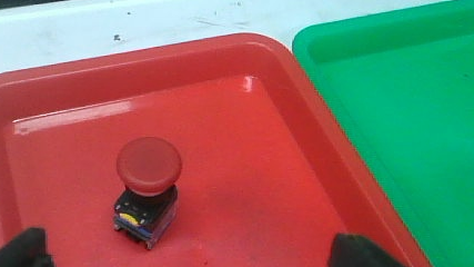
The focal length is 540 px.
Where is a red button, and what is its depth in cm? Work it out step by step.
Pixel: (148, 162)
Endpoints: (127, 143), (170, 186)
Apparent size = sqrt((170 - 127)**2 + (186 - 143)**2) = 61 px
Actual size ~ 3.8 cm
Depth = focal length * actual size / apparent size = 540 * 3.8 / 61 = 33.6 cm
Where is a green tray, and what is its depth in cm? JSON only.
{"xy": [439, 90], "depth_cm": 49.1}
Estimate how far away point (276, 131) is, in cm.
43.8
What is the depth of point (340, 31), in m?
0.483
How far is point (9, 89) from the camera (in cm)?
40.5
